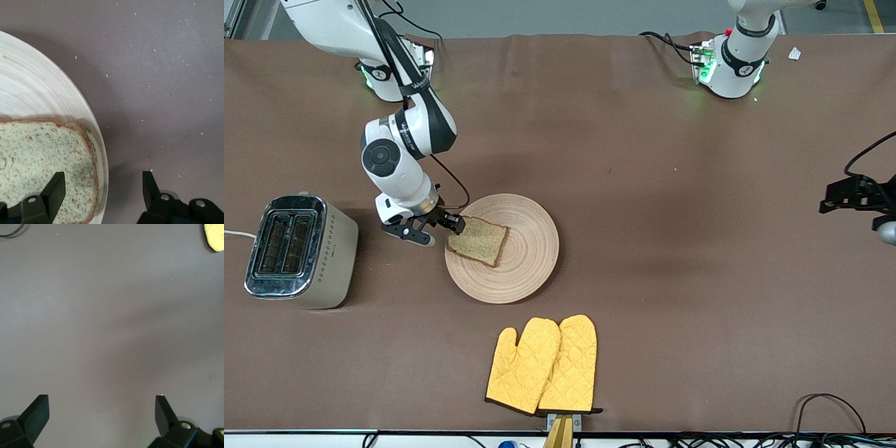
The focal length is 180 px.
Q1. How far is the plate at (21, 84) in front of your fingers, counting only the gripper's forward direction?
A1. around 2.5 cm

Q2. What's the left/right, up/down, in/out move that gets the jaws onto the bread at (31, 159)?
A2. left: 7.2 cm, up: 1.3 cm, forward: 1.4 cm

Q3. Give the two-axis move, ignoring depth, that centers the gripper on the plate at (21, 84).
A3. left: 8.2 cm, up: 8.6 cm

